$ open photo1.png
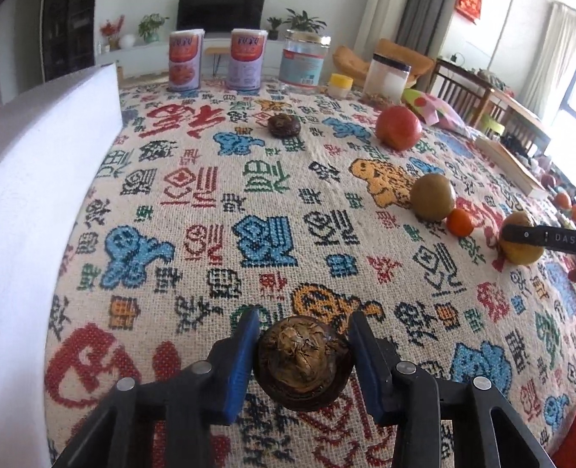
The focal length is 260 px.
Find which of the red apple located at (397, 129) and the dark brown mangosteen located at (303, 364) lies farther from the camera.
the red apple
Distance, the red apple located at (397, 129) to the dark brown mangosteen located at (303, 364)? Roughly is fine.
approximately 328 millimetres
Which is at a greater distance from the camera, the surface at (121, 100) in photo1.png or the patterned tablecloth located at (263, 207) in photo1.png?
the surface at (121, 100) in photo1.png
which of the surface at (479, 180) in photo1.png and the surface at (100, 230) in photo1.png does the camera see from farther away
the surface at (479, 180) in photo1.png
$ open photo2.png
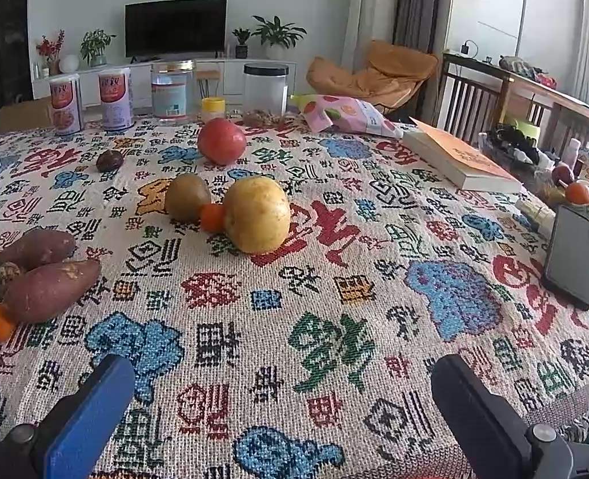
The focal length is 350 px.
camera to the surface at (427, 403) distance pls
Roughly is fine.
approximately 199 millimetres
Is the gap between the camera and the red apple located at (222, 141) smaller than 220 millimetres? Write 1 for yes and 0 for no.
0
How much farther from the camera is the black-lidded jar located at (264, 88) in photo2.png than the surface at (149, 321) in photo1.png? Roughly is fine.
468 millimetres
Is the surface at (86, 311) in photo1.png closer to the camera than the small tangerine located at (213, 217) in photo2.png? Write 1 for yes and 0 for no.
1
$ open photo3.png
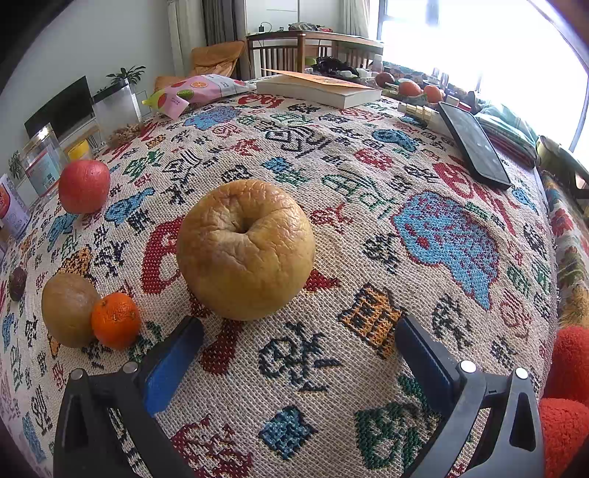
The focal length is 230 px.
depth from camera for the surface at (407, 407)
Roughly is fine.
approximately 82 millimetres
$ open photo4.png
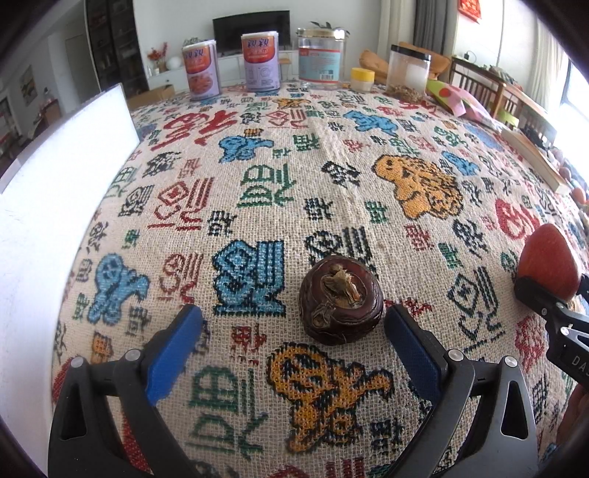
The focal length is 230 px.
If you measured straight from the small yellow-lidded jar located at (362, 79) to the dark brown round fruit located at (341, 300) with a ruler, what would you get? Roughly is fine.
approximately 426 millimetres
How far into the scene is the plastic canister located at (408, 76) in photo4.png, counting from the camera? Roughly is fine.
approximately 307 millimetres
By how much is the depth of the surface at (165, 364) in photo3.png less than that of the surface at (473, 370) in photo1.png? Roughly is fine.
68 millimetres
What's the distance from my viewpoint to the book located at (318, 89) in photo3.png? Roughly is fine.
approximately 291 millimetres
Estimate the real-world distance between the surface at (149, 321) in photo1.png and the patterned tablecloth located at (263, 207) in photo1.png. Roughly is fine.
approximately 127 millimetres
